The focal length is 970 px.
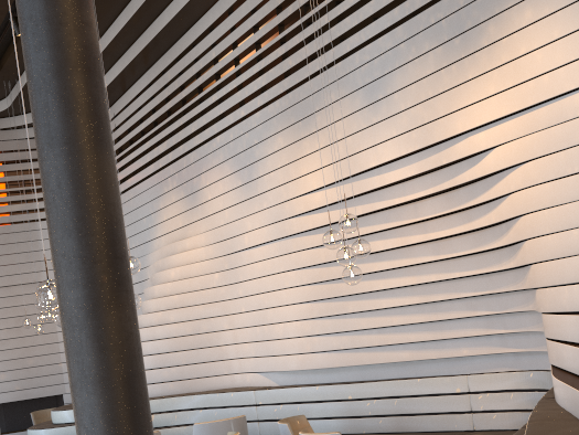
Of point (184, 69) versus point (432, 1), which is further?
point (184, 69)

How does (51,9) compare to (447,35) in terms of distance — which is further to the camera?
(447,35)

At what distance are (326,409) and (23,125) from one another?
30.3ft

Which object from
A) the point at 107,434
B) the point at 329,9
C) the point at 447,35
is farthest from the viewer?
the point at 329,9

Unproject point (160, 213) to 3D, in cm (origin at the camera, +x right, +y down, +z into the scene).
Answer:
(-181, -5, 1374)

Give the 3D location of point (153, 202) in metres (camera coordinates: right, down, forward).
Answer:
(-1.93, -0.20, 13.94)

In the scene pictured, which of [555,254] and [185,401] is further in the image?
[185,401]

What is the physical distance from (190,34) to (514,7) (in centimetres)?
618

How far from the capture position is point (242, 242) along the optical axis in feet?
37.2

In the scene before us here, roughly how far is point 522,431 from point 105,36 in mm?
8960

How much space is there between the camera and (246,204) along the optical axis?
11.2 meters

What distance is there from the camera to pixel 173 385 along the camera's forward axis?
39.4ft

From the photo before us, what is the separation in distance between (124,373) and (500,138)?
3.74 m

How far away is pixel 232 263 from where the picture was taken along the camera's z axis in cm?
1168

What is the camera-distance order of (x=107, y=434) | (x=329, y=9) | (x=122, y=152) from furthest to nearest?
(x=122, y=152), (x=329, y=9), (x=107, y=434)

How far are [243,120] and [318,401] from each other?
3.25m

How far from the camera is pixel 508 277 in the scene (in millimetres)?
7972

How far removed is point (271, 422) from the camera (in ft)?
35.0

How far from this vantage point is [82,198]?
4.69 m

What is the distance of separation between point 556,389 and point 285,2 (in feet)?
18.8

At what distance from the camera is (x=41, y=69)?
4.77 m

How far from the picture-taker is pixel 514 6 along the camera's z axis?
22.9 feet

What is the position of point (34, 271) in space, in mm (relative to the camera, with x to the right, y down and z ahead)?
(-4404, 930, 16798)
